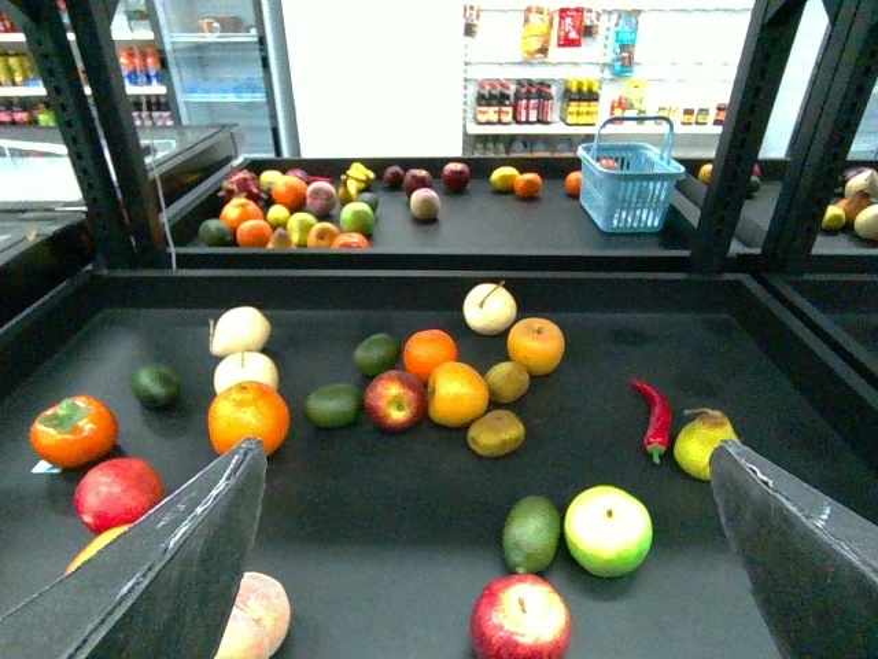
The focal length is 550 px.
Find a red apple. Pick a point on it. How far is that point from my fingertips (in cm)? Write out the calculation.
Where the fingertips would meet: at (482, 459), depth ≈ 10.0 cm
Red apple: at (395, 398), depth ≈ 68.9 cm
Ahead = object depth - fingertip depth = 68.9 - 10.0 = 58.9 cm
Right of the fingertips ≈ -6.3 cm
Down from the fingertips ≈ 5.6 cm
Straight-line distance = sqrt(ahead^2 + right^2 + down^2) = sqrt(58.9^2 + (-6.3)^2 + 5.6^2) = 59.5 cm
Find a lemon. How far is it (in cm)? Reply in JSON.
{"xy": [703, 445], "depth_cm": 62.4}
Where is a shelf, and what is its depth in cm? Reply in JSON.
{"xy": [413, 537], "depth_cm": 57.9}
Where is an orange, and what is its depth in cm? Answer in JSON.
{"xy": [428, 352], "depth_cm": 78.3}
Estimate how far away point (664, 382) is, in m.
0.808
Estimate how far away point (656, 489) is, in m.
0.631
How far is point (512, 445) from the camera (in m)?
0.673
